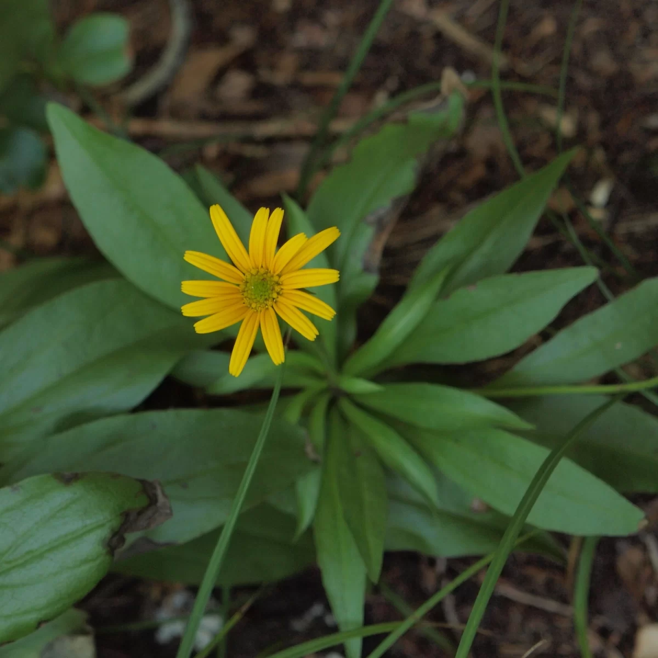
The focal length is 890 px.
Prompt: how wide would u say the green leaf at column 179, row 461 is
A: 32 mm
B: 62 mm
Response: A

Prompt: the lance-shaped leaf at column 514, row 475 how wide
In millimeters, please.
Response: 18 mm.

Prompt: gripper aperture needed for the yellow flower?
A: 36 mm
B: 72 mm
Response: A

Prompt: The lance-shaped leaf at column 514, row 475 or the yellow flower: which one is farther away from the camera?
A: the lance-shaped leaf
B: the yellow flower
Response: A

